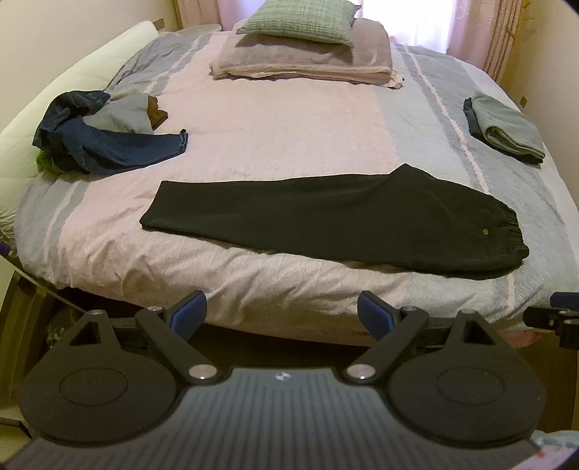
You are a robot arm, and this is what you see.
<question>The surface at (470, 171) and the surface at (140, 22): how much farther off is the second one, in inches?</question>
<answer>20.6</answer>
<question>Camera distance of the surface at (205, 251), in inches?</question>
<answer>19.2</answer>
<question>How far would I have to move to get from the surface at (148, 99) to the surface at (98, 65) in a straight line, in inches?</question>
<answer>20.2</answer>
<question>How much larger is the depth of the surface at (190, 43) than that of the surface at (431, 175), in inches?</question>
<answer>23.2</answer>
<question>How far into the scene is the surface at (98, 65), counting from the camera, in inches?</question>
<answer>33.3</answer>
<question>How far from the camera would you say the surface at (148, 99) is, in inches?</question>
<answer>29.8</answer>
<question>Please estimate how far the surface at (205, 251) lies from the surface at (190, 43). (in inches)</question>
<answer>52.3</answer>
